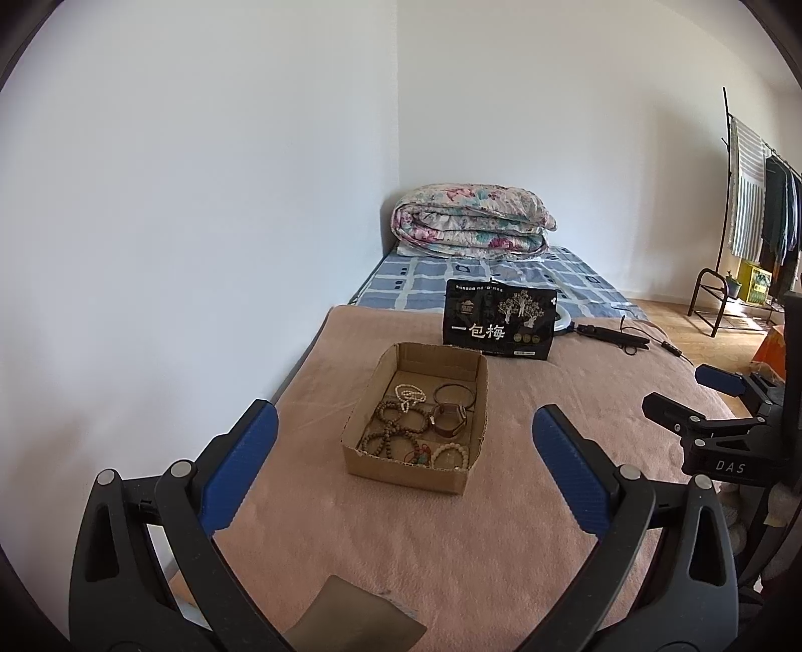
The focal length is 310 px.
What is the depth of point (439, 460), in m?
0.385
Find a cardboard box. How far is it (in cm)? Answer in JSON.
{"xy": [427, 367], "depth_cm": 55.9}
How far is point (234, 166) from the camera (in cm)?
35.9
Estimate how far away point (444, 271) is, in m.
1.165
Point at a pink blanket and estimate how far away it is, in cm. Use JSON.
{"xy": [482, 562], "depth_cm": 25.1}
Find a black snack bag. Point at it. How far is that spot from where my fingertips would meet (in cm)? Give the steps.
Where the fingertips would meet: at (401, 397), depth: about 13.1 cm
Black snack bag: at (494, 318), depth: about 60.9 cm
Forward = object depth - fingertip depth = 60.9 - 13.1 = 47.8 cm
Right of the fingertips: about 18.6 cm
Down from the fingertips: about -3.1 cm
Distance = sqrt(forward^2 + right^2 + down^2) = sqrt(47.8^2 + 18.6^2 + (-3.1)^2) = 51.4 cm
